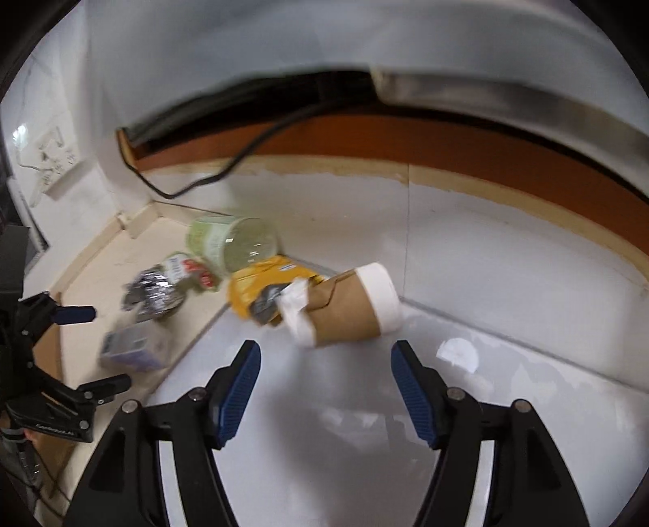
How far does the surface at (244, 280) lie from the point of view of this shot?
~20.1 centimeters
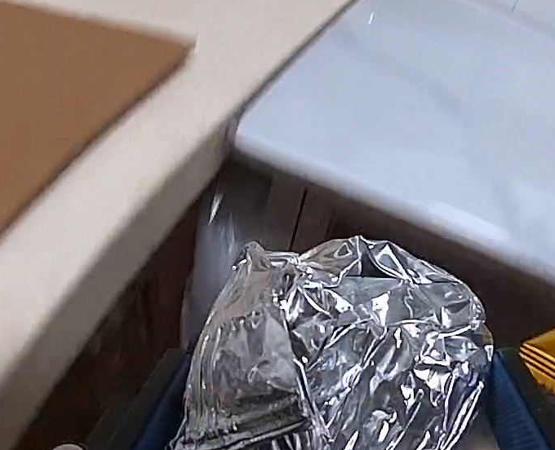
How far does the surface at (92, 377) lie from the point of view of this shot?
~27.8 centimeters
